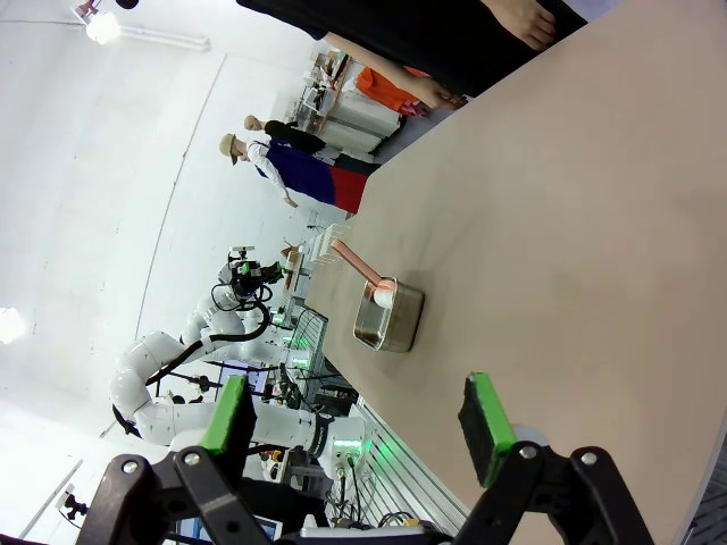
The camera is separated from pixel (14,199) by 3.36 m.
The scene depth at pixel (119,45) is 3.61 m.
Pixel (132,245) sits 4.00 m from the camera.
